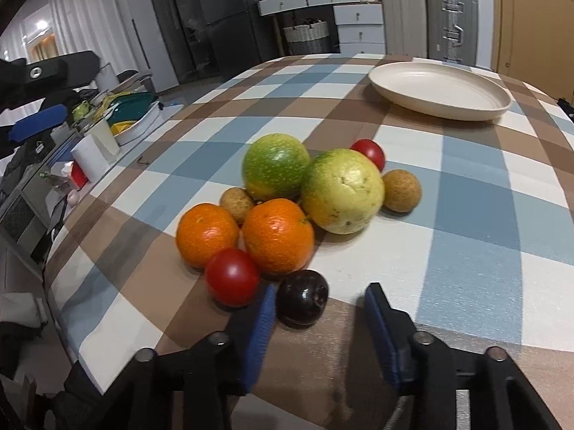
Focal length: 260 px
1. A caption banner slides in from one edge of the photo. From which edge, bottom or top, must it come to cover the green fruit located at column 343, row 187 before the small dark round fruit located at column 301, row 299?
top
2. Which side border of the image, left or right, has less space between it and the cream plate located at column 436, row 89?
right
